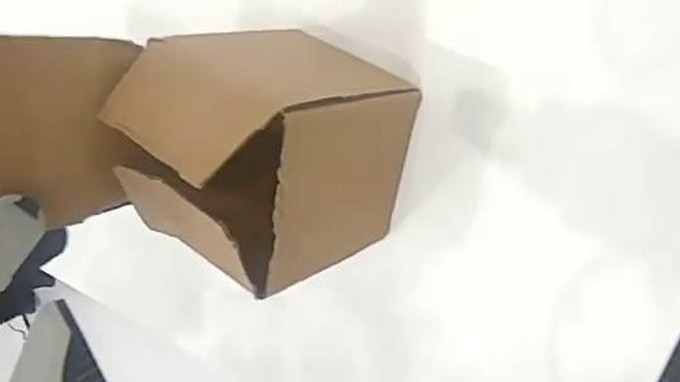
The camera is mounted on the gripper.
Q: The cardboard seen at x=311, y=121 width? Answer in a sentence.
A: I'd say 13 centimetres.
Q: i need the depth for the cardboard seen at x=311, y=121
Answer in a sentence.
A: It's about 21 centimetres away.
